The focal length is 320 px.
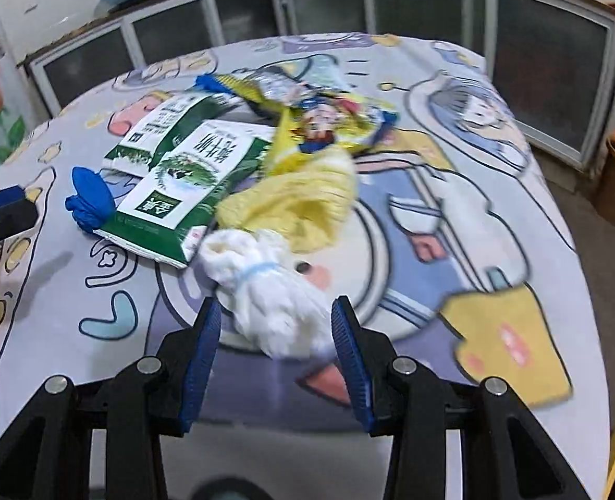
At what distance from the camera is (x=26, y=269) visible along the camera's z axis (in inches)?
8.27

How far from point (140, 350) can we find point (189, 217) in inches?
3.68

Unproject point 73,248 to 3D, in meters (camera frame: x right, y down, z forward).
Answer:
(-0.201, 0.003, 0.223)

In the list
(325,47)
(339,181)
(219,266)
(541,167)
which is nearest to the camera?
(219,266)

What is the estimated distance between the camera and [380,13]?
109.4cm

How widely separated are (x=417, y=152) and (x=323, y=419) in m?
0.224

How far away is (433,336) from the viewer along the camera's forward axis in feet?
0.513

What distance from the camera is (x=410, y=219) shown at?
215 millimetres

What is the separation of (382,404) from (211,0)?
6.007 feet

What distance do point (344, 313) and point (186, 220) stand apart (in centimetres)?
13.7

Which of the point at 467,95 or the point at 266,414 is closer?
the point at 266,414

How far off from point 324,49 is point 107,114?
0.401 meters

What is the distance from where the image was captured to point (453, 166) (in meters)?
0.245

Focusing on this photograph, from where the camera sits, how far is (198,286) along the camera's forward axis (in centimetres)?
19.3

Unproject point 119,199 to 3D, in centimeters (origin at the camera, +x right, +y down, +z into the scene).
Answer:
(-17.8, -4.6, 26.4)

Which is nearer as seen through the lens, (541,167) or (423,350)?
(423,350)

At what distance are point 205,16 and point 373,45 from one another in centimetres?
133.0

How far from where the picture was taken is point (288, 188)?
19.6cm

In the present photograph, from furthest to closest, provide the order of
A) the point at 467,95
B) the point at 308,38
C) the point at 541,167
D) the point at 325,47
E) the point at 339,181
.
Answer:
1. the point at 541,167
2. the point at 308,38
3. the point at 325,47
4. the point at 467,95
5. the point at 339,181

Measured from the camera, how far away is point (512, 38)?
77.2 centimetres

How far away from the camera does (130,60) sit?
46.43 inches

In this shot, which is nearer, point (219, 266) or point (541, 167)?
point (219, 266)

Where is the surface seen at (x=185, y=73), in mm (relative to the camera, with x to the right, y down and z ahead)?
(-226, -333, 508)
